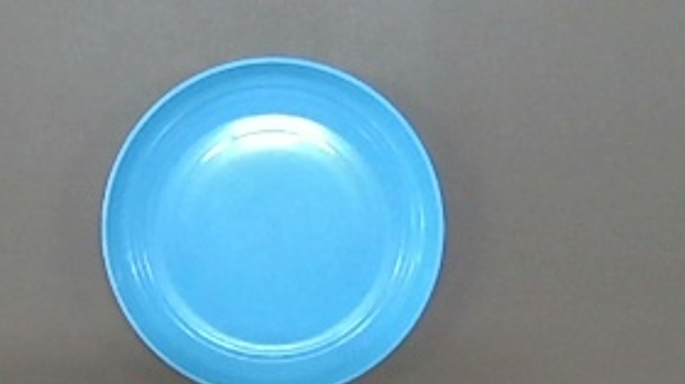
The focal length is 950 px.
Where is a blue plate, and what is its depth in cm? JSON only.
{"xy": [272, 228], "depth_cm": 56.6}
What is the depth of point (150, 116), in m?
0.54
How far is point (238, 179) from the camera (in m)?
0.56
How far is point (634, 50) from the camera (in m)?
0.56
